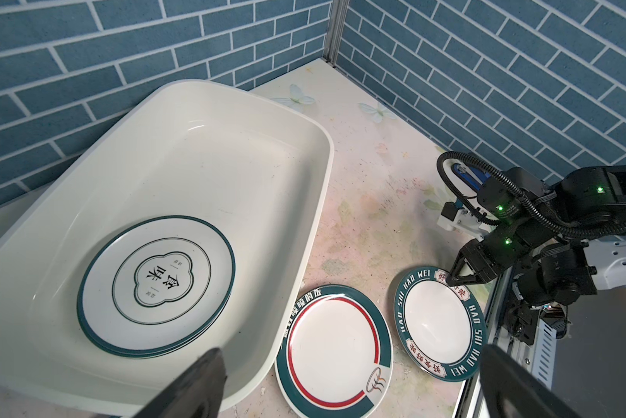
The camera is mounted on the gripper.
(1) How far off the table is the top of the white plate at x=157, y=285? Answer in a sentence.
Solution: Measured up from the table, the highest point of the white plate at x=157, y=285 is at 3.5 cm.
